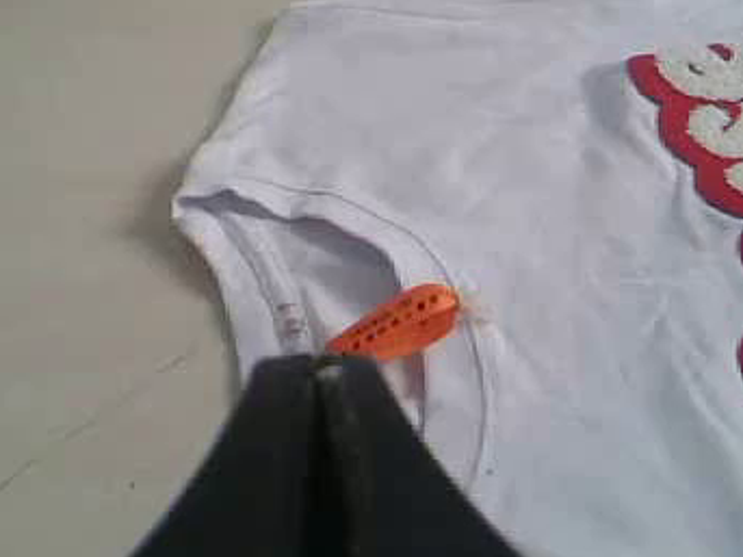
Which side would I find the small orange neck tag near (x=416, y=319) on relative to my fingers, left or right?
The small orange neck tag near (x=416, y=319)? right.

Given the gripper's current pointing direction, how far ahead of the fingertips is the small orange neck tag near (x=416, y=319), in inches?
The small orange neck tag near (x=416, y=319): 8.1 inches.

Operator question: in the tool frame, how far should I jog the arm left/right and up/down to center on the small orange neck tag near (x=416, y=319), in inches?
The gripper should go 1.4 inches right and 4.0 inches down.

